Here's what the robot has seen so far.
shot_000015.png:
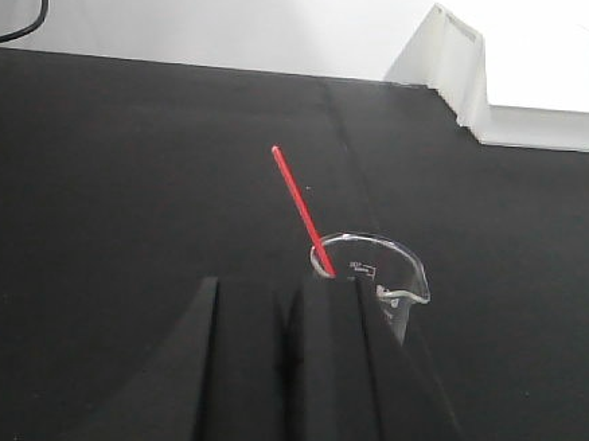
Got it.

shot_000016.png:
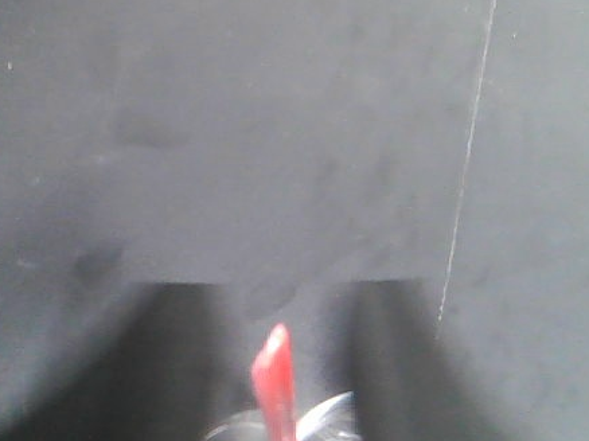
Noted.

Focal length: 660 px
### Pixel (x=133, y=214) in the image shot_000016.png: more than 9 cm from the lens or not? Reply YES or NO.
YES.

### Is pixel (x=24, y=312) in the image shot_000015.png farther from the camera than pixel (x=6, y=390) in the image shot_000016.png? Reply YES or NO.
YES.

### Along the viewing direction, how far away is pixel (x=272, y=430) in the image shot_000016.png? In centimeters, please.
23.9

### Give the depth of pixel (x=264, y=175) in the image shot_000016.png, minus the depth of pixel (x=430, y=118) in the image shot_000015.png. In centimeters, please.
-53.4

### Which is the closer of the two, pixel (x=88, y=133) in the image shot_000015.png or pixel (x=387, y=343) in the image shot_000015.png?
pixel (x=387, y=343) in the image shot_000015.png

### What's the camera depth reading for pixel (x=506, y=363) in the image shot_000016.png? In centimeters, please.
24.8

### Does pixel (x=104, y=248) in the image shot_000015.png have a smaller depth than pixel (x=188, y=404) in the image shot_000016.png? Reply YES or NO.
NO.

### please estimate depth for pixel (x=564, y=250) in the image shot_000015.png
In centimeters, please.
52.5

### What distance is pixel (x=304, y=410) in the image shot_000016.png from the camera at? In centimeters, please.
22.4

